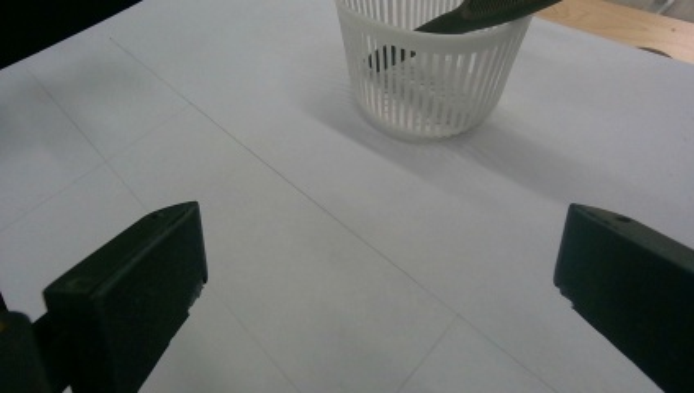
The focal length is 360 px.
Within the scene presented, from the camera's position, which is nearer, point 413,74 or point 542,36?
point 413,74

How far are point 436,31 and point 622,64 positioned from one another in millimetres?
184

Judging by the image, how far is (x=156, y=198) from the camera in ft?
0.934

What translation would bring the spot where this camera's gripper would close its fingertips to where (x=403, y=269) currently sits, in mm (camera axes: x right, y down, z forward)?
(28, 40, 115)

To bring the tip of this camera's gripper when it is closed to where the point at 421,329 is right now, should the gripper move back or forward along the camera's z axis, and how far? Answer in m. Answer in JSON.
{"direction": "forward", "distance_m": 0.094}

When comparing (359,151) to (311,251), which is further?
(359,151)

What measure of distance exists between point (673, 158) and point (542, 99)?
0.098 metres

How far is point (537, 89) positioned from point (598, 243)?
0.882ft

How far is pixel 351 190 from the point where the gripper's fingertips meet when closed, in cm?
15.5

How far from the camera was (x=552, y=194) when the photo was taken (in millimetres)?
245

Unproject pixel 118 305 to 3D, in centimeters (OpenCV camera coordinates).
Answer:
(-3.8, 1.8, 5.9)

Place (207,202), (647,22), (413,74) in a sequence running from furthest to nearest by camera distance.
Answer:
(647,22)
(207,202)
(413,74)

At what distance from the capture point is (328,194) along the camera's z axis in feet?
0.877

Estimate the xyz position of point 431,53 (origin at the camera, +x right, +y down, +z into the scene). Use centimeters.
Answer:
(5.1, -8.6, 21.3)

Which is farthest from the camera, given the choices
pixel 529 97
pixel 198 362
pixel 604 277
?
pixel 529 97

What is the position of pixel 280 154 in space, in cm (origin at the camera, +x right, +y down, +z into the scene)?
(-5.4, -3.4, 29.6)

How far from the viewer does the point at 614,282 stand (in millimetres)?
74

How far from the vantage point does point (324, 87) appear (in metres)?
0.336

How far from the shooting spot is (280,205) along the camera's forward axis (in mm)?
267

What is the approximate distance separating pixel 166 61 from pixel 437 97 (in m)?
0.314

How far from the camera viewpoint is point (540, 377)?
0.186m

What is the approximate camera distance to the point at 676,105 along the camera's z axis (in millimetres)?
274

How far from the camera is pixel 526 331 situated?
19.9cm

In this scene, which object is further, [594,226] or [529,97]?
[529,97]

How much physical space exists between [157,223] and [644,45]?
1.478 feet

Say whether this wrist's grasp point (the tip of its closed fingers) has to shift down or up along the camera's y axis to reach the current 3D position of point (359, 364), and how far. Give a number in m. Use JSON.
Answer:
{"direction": "down", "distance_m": 0.088}

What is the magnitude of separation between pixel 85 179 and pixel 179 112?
9.9 centimetres
